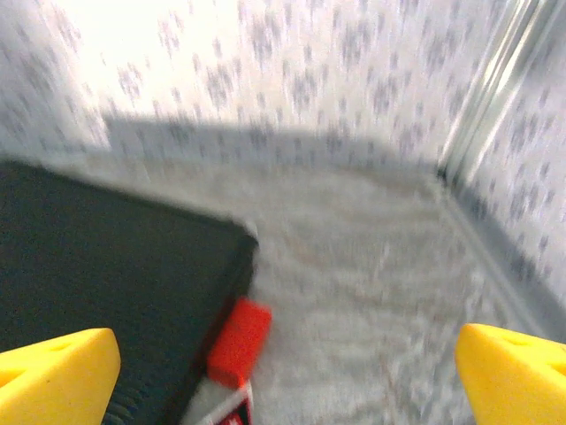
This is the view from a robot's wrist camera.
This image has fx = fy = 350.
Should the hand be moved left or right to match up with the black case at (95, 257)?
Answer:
left
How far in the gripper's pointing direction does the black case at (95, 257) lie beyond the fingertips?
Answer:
157 mm
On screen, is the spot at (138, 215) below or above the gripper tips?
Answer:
above
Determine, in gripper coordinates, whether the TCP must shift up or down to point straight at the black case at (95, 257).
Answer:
down
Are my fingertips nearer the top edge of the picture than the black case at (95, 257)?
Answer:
no
